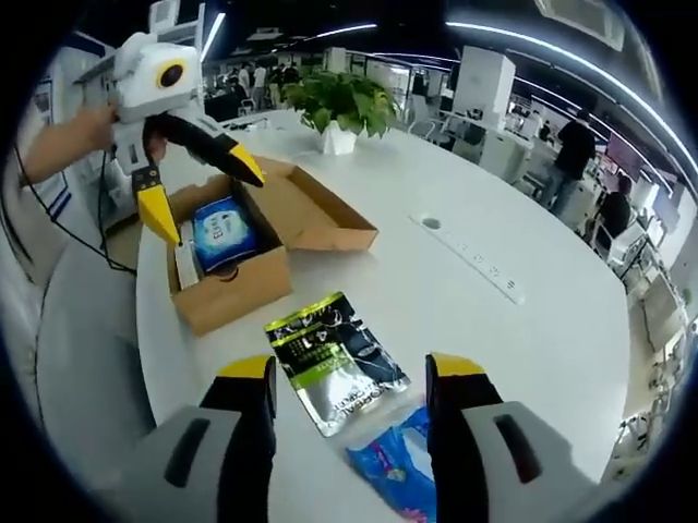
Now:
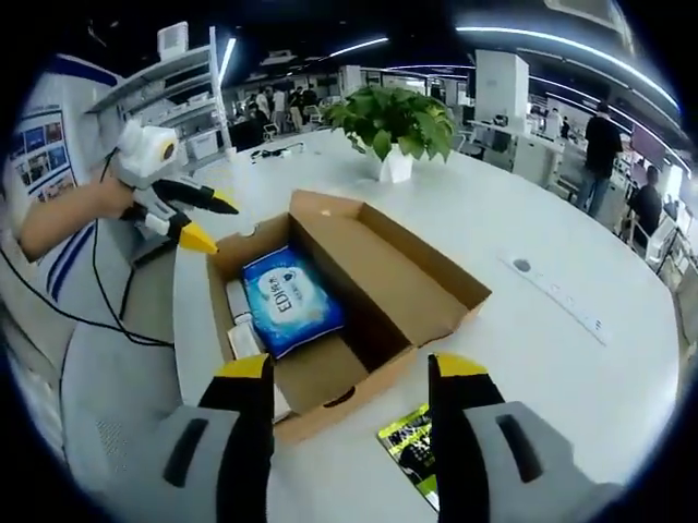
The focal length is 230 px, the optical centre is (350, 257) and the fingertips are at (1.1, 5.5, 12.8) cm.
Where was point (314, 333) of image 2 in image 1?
[234, 253]
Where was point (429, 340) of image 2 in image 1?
[300, 248]
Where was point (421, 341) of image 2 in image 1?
[292, 246]
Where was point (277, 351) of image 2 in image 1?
[208, 263]
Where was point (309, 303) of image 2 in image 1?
[235, 233]
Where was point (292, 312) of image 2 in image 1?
[222, 238]
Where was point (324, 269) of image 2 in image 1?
[251, 211]
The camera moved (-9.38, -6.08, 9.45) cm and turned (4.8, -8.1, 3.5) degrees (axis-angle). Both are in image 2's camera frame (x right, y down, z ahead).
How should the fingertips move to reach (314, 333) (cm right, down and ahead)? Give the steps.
Same point in image 1: (234, 253)
Lens distortion: too large to triangulate
Estimated depth ≈ 26.6 cm
Right of the camera ≈ -4.3 cm
Down from the camera ≈ 9.3 cm
Offset = (right, down, depth) - fingertips = (-4.3, 9.3, 26.6) - (1.1, 5.5, 12.8) = (-5.4, 3.8, 13.8) cm
Between the fingers? no
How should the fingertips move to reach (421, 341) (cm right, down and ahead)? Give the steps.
Same point in image 1: (292, 246)
Lens distortion: too large to triangulate
Estimated depth ≈ 18.3 cm
Right of the camera ≈ 6.2 cm
Down from the camera ≈ 7.3 cm
Offset = (right, down, depth) - fingertips = (6.2, 7.3, 18.3) - (1.1, 5.5, 12.8) = (5.1, 1.8, 5.5) cm
Between the fingers? no
